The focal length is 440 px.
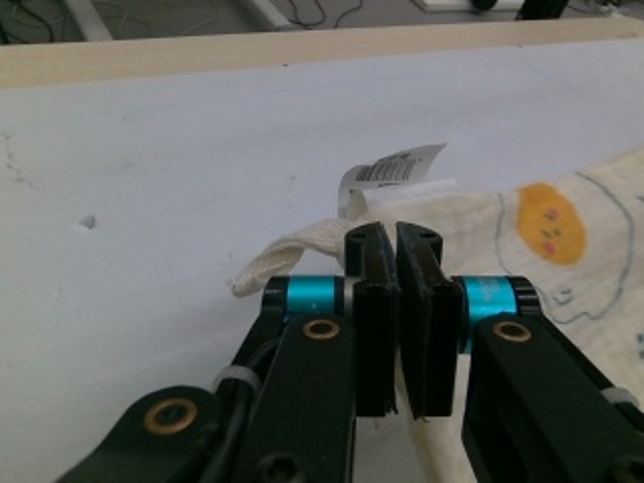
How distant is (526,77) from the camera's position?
12.02 inches

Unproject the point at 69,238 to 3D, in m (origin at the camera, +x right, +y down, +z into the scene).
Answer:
(-0.092, -0.001, 0.164)

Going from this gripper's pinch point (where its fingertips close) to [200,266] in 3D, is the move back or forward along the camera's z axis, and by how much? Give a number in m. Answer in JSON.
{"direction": "forward", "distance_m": 0.052}

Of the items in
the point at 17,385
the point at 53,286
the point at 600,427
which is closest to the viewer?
the point at 600,427

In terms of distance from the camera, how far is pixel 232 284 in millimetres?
157

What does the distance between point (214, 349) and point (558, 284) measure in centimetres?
13.5

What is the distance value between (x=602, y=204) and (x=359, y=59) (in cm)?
17.1

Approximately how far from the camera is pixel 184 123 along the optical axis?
0.215 meters

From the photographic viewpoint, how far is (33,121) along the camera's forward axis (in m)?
0.199

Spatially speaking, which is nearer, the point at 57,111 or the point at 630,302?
the point at 630,302

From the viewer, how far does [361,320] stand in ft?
0.258

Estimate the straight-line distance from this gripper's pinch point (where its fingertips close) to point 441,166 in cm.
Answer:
13.1

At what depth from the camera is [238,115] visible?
225mm

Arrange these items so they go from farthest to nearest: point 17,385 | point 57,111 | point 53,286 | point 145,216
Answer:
point 57,111 > point 145,216 > point 53,286 > point 17,385

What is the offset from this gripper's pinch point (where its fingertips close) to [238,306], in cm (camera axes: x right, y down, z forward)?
(-4.5, 1.6, 4.4)

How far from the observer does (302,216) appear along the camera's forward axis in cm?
18.9

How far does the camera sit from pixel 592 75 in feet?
1.078

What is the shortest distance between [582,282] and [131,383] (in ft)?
0.566

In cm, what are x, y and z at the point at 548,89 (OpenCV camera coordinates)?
(16.1, -10.8, 30.0)

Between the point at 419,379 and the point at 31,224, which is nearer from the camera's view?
the point at 419,379

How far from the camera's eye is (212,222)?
179 mm

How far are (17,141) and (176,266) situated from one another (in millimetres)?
95

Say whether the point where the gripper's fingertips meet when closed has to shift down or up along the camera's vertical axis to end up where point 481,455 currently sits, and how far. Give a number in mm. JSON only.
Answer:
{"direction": "down", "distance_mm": 28}

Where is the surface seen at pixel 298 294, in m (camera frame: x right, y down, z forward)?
(-0.004, 0.010, 0.083)

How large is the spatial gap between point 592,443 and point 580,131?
0.911 ft

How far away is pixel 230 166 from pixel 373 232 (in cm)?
12.0
